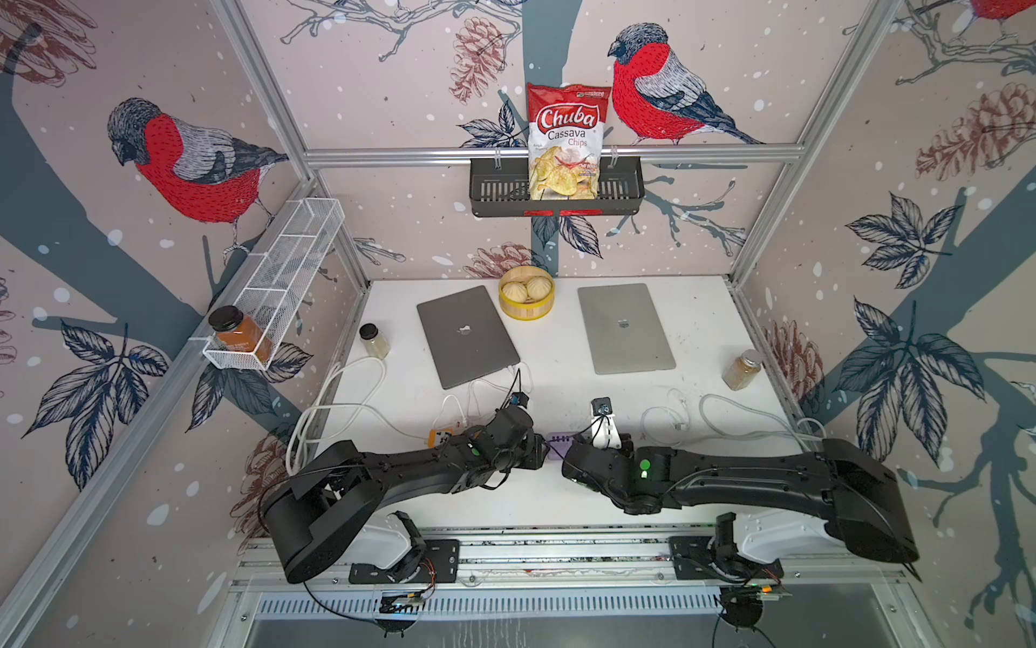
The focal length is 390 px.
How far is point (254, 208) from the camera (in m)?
0.82
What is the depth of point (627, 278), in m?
1.23
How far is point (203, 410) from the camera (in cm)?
68.1
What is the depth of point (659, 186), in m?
1.06
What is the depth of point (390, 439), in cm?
91.0
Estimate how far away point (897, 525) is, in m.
0.42
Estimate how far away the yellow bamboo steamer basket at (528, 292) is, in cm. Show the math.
Endpoints: (499, 292), (556, 292)
Real size ≈ 16.3 cm
Apparent size = 556 − 499 = 57 px
Depth = focal length × real size / apparent size = 390 × 16.3 / 57 = 111.5 cm
